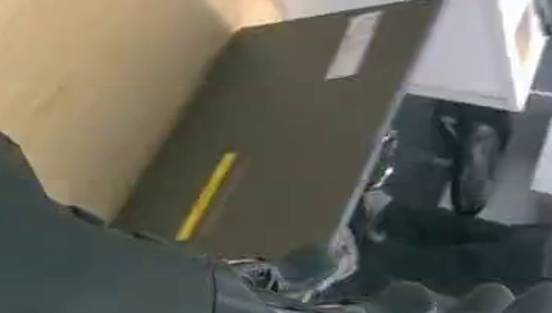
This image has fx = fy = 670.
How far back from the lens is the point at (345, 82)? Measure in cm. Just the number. 47.7
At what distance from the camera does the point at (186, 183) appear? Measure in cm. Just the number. 54.4
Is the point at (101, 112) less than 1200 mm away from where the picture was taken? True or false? True
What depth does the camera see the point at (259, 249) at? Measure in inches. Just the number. 17.2
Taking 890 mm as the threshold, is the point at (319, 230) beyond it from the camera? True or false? False
